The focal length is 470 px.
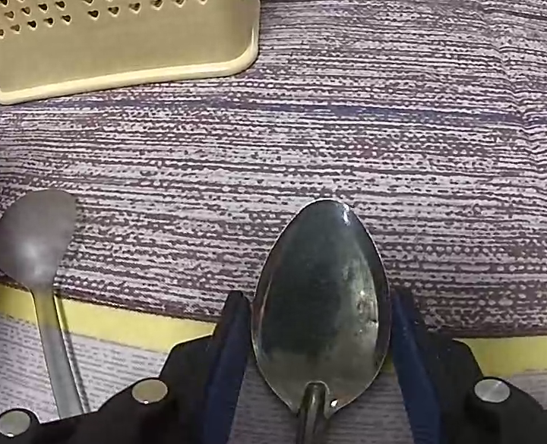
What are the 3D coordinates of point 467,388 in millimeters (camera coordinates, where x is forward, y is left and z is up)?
(81, -36, -33)

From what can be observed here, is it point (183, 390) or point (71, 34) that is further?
point (71, 34)

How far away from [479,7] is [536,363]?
0.173 meters

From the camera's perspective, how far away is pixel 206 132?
0.564 ft

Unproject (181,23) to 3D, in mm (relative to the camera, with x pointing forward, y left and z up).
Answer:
(168, 37, 76)

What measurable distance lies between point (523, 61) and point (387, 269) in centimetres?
12.1

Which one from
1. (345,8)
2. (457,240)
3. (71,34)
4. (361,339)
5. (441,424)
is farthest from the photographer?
(345,8)

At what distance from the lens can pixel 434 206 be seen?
0.145 metres

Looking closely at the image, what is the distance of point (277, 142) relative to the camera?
6.53 inches

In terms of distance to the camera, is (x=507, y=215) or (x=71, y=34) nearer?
(x=507, y=215)

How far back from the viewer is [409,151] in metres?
0.158

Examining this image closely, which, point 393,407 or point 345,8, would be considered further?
point 345,8

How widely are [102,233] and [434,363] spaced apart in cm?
11.4

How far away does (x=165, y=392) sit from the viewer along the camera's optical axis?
8.2 centimetres

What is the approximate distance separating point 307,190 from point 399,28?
0.324 feet

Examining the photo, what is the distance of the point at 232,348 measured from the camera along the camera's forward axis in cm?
10.4

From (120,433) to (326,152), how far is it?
0.117 meters

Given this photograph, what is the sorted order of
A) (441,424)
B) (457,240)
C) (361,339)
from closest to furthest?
1. (441,424)
2. (361,339)
3. (457,240)

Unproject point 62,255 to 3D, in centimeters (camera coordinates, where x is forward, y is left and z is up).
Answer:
(14.6, 7.1, -1.2)

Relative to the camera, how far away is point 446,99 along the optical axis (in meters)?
0.169

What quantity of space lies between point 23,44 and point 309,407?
0.179 metres

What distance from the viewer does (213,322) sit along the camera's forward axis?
133 millimetres

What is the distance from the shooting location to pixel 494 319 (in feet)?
0.402
